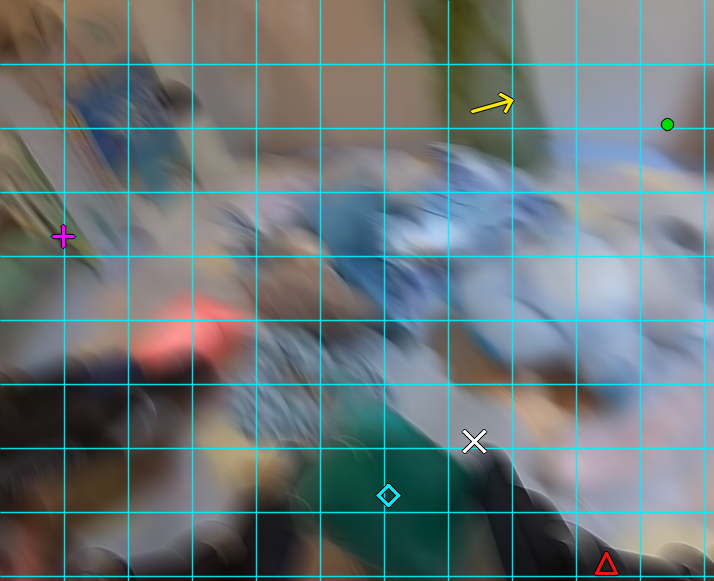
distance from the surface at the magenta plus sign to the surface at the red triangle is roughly 0.577 m
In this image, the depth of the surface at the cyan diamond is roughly 0.086 m.
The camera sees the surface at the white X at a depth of 0.150 m.
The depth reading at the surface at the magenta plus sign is 0.429 m.
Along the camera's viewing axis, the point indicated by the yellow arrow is 0.293 m out.
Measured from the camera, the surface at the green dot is 0.275 m away.
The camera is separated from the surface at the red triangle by 0.055 m.
